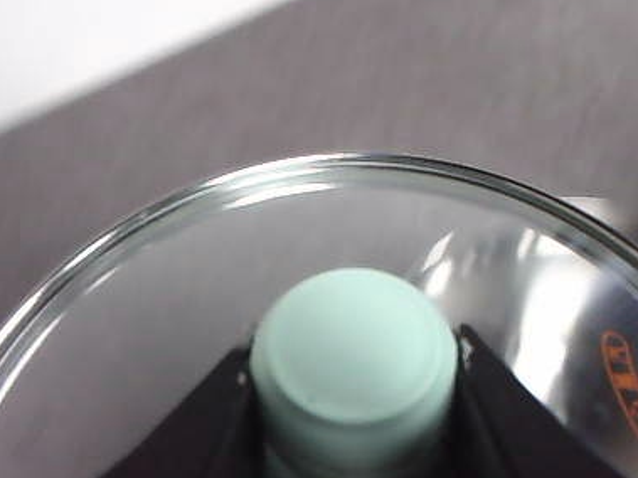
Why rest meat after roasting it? To help it keep its juices
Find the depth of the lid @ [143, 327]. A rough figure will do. 7 in
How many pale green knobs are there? There is one pale green knob.
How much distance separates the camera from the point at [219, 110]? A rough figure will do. 23 in
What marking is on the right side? There is an orange marking with an outlined, rounded shape, only partly in view.
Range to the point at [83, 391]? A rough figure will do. 6 in
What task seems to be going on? The gripper seems to be grasping or placing a clear lid by its knob.
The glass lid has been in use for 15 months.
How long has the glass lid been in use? 15 months
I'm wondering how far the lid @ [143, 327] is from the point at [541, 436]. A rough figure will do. 4 in
